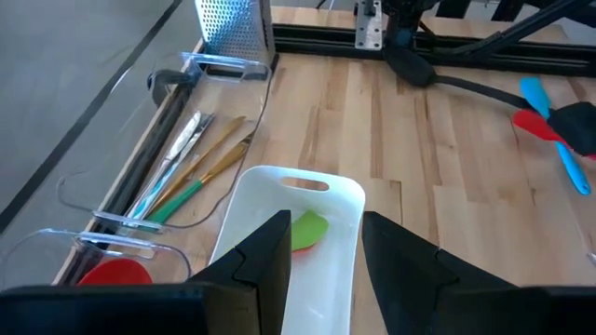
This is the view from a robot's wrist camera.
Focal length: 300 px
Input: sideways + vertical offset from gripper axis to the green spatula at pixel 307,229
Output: left: 0.003 m, down: 0.131 m
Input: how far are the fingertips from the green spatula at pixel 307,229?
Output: 0.250 m
